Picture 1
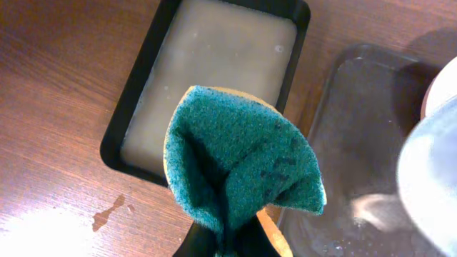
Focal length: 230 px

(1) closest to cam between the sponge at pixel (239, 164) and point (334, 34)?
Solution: The sponge at pixel (239, 164) is closest.
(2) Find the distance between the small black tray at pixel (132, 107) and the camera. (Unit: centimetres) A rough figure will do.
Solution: Maybe 29 centimeters.
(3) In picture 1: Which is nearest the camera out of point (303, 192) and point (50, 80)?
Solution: That would be point (303, 192).
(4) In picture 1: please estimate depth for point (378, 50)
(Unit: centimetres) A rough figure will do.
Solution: Around 31 centimeters.
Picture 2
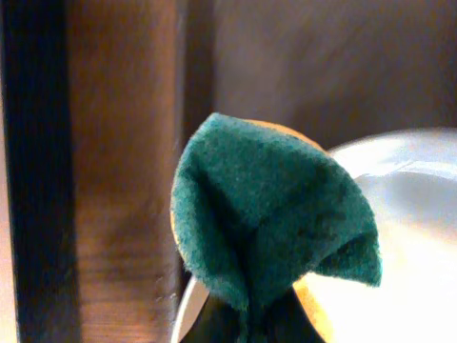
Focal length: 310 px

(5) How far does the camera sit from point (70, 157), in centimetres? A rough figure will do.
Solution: That's 15 centimeters.
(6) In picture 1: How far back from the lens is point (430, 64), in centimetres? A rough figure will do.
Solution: Close to 31 centimeters.
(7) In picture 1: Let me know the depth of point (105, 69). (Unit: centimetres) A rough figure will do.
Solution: Around 32 centimeters.
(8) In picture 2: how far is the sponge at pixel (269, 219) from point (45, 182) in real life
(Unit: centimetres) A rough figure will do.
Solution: I'd say 12 centimeters.
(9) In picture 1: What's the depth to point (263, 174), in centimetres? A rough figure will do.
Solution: Approximately 7 centimeters.
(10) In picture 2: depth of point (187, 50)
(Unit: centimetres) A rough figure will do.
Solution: Depth: 14 centimeters.
